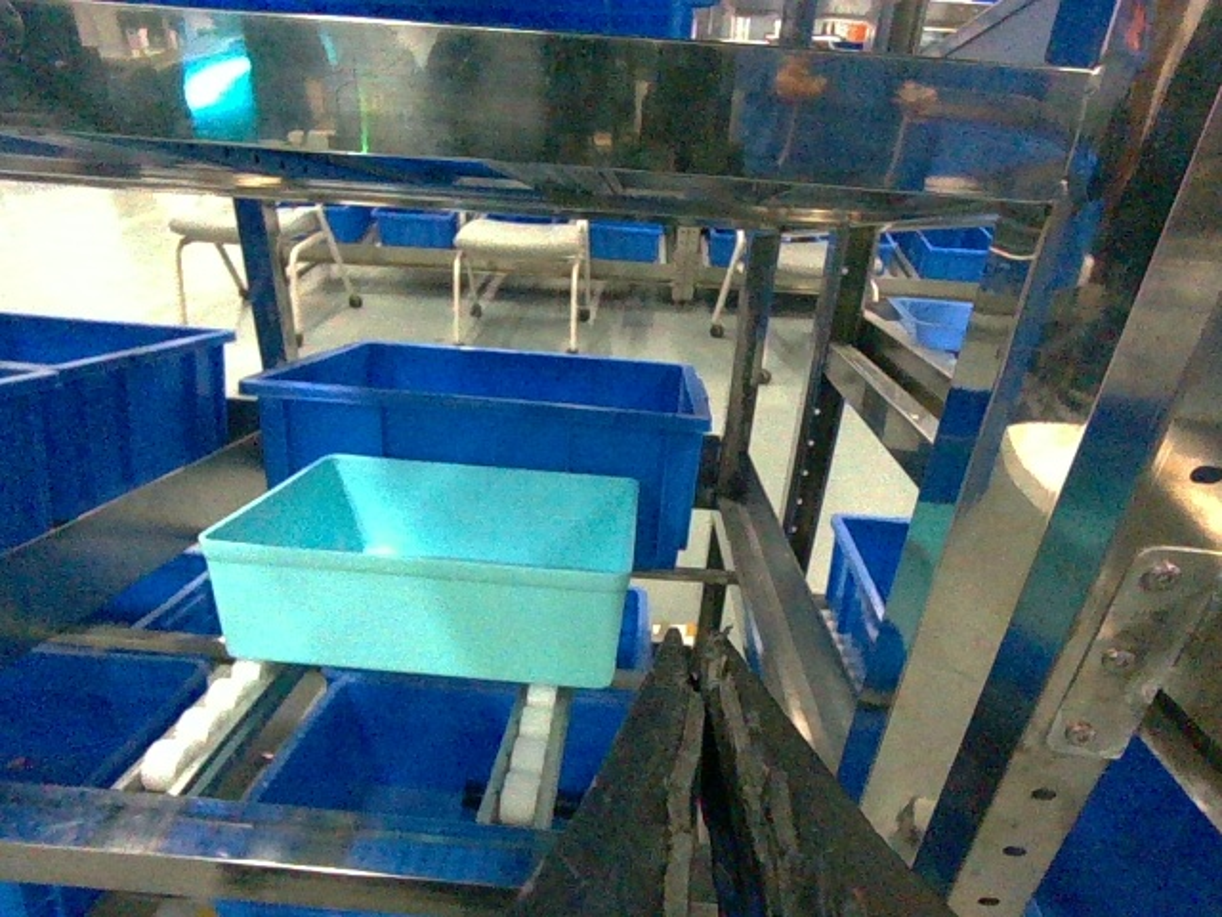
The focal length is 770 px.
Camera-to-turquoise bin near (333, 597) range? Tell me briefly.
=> Estimated at 579 mm.
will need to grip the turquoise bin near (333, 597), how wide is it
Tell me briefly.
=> 318 mm or so.
